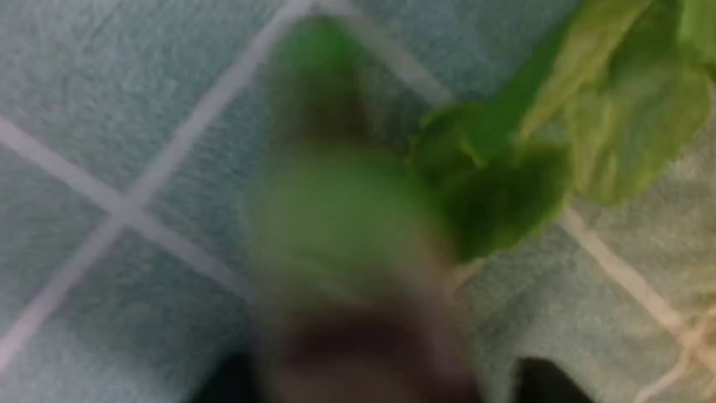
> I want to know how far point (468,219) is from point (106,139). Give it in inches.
2.1 inches
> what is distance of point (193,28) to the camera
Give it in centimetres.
10.1 centimetres
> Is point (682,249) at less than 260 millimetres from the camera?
yep
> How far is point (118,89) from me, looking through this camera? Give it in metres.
0.101 metres
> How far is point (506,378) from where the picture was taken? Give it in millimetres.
133 millimetres
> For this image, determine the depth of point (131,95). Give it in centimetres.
10.1 centimetres
